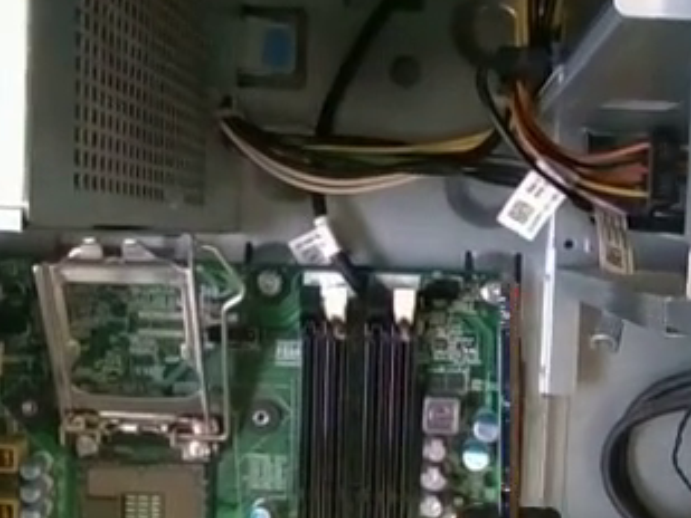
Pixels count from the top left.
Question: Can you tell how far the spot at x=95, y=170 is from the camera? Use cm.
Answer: 17.6

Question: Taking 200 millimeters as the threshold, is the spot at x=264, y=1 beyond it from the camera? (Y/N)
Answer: Y

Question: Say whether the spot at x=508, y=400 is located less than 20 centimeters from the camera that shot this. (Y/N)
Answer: N

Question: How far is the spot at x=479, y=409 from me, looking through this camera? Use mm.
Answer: 281

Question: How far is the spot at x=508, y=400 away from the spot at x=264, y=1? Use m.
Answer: 0.153

